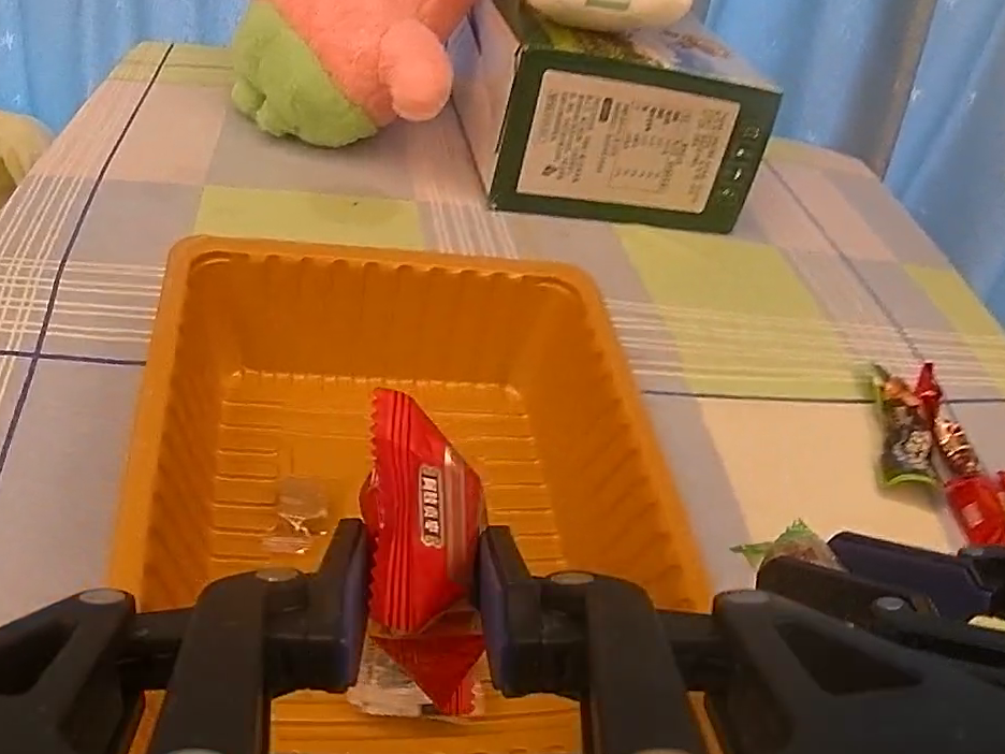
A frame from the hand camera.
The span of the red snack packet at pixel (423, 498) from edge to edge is 2 cm.
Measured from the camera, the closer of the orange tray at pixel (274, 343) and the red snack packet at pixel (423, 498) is the red snack packet.
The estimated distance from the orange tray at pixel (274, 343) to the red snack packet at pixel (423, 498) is 27 cm.
